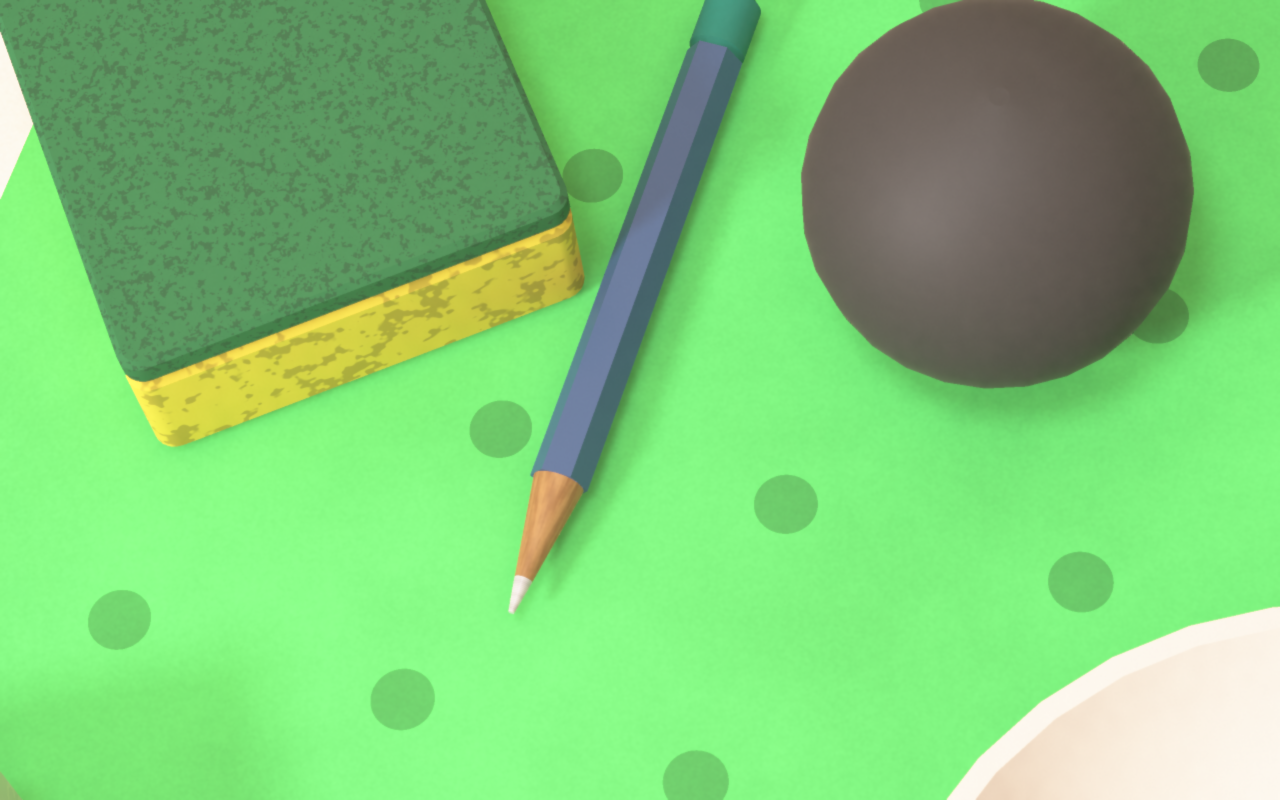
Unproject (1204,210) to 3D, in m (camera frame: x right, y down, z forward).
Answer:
(0.087, -0.029, 0.529)

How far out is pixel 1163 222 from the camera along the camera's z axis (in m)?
0.48

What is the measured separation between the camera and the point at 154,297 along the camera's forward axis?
502mm

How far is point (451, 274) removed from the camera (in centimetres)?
50.9

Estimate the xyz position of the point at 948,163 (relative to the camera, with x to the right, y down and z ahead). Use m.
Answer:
(0.042, -0.033, 0.474)

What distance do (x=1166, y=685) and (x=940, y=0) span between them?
13.2cm

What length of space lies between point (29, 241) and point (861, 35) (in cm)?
13.5

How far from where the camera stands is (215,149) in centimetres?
51.2

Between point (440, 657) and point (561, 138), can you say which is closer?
point (440, 657)

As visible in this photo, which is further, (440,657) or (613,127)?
(613,127)

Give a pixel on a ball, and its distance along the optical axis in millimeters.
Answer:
[997, 193], 473 millimeters

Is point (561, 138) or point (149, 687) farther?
point (561, 138)

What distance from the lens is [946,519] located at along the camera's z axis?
1.677ft

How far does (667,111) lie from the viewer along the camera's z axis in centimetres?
53.7

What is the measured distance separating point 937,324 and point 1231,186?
7.2 cm

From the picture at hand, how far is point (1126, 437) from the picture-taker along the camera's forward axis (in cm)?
51.4

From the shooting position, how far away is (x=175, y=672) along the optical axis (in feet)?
1.68

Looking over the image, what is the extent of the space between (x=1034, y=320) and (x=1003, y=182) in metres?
0.02
